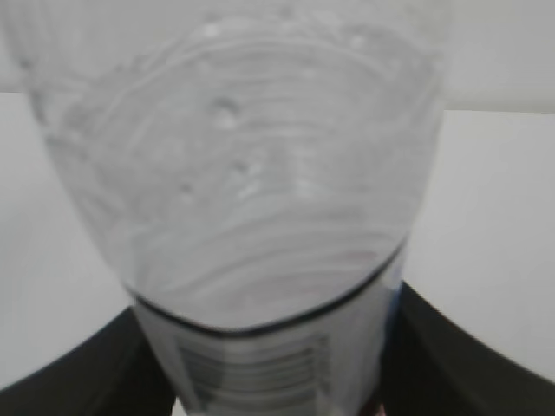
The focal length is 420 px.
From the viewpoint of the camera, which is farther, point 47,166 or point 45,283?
point 47,166

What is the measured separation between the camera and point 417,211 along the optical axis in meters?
0.31

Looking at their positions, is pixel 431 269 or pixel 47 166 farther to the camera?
pixel 47 166

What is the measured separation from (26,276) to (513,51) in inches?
16.64

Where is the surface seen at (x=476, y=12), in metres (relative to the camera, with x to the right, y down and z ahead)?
(0.161, -0.148, 0.352)

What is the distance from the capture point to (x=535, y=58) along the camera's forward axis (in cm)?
36.2

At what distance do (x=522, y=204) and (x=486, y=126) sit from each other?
4.27 inches

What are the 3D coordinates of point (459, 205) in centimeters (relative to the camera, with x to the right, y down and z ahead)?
(13.0, 1.0, 31.0)

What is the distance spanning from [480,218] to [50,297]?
0.30m

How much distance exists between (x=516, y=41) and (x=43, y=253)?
0.41 meters

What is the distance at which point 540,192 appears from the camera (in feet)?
1.02

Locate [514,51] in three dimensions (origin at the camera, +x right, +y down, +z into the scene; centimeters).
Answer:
(19.9, -11.9, 36.3)

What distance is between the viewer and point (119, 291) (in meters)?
0.28

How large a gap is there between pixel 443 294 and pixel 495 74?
0.23 meters

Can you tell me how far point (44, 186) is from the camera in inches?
15.57

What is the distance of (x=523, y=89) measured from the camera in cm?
38.2

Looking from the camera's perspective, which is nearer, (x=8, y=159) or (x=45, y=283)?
(x=45, y=283)

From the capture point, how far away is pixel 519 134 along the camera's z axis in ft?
1.21

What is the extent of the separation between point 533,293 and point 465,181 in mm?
107

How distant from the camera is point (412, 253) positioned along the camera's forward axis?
283 millimetres

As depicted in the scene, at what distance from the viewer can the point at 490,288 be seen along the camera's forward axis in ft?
0.83
